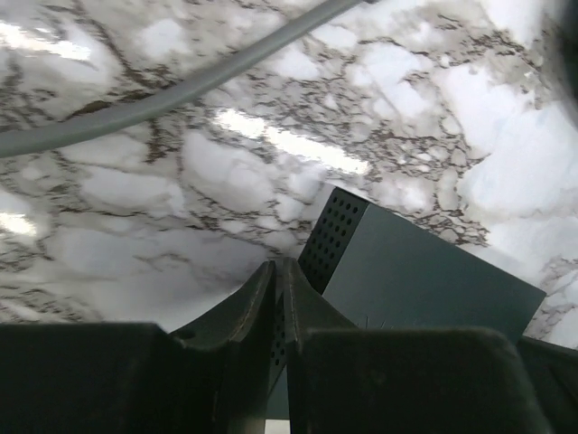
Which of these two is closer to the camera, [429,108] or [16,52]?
[16,52]

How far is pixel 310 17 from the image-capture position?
12.4 cm

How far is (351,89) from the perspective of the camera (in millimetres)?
141

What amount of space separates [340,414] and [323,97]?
12.5 cm

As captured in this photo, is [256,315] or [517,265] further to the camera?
[517,265]

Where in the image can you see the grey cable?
(181,95)

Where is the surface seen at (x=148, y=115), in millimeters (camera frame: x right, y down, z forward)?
(-46, -34, 112)

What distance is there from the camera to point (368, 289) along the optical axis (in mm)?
145

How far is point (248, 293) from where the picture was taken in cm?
10.4

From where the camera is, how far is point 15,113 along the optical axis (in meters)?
0.100

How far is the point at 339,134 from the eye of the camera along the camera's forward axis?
0.145 meters

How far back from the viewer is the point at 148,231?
12.6 centimetres

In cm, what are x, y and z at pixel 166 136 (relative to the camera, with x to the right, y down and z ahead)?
(-4.2, -2.9, 11.8)

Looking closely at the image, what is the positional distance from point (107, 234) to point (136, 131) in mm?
37

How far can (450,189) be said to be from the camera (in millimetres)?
183

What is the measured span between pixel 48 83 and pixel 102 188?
3.3 centimetres

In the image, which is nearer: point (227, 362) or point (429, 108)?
point (227, 362)

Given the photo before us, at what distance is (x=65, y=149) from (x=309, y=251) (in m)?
0.096
